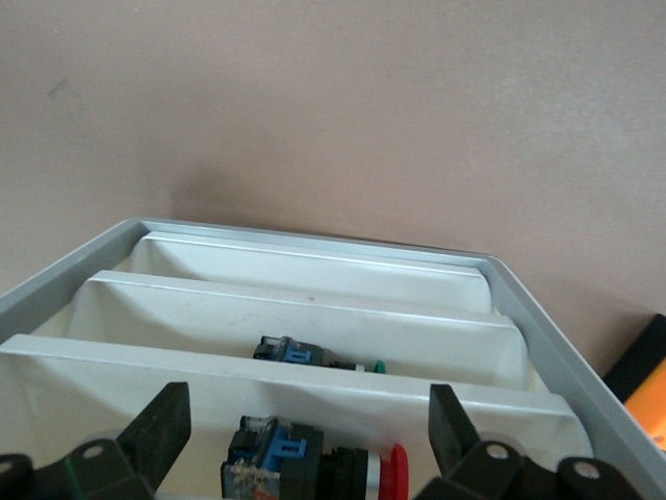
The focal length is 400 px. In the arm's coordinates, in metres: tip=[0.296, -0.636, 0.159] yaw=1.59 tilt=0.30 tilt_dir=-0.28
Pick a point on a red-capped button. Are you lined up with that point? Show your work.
Red-capped button: pixel (312, 470)
Where the gripper would land: (313, 392)
Offset right in the image ≈ 0.000 m
Offset up in the image ≈ -0.027 m
Image right, in the arm's axes = (cos(yaw), sin(yaw)) = (cos(1.59), sin(1.59)) = (-0.019, 1.000)
Image up, in the arm's axes = (-sin(yaw), cos(yaw)) = (-1.000, -0.019)
Move = offset right · image right + offset up · image up = 0.000 · (-0.019, 1.000) + (-0.027) · (-1.000, -0.019) = (0.027, 0.001) m
New position = tip + move = (0.296, -0.636) + (0.027, 0.001) = (0.323, -0.635) m
Length of the move = √(0.027² + 0.001²) = 0.027 m
Lined up (within 0.02 m)? 0.027 ≥ 0.02, so no
